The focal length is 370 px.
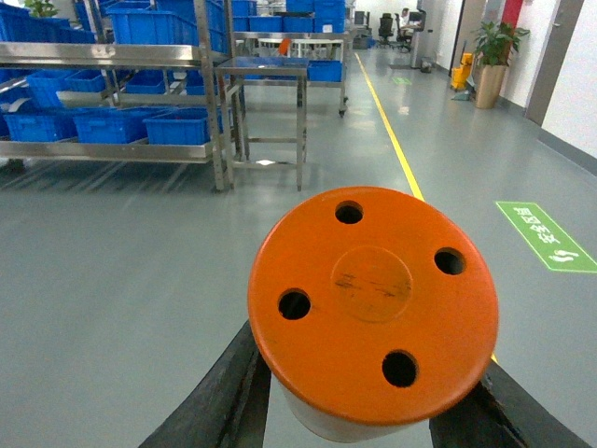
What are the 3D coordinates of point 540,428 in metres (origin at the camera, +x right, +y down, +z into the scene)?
(0.039, 0.033, 0.062)

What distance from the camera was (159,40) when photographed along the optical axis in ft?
6.326

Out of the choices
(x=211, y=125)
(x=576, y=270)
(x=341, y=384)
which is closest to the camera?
(x=341, y=384)

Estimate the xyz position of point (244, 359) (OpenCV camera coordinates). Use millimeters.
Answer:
(-11, 24, 70)

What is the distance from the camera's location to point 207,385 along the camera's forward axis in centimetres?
7.0

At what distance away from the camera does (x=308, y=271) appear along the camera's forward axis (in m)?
0.066

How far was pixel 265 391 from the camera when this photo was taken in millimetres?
79

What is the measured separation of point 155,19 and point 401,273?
2256 mm

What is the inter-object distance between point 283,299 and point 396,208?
0.087 ft

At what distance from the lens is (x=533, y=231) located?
2116mm

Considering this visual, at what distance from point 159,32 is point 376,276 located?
7.375 ft

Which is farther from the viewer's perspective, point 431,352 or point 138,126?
point 138,126

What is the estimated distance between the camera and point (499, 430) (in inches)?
2.53

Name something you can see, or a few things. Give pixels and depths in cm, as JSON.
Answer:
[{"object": "orange cap", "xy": [373, 299], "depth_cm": 6.5}]

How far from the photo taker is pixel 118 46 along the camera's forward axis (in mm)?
1934

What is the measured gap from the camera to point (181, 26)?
6.569 feet

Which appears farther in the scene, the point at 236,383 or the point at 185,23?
the point at 185,23

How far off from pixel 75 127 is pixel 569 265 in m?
2.980
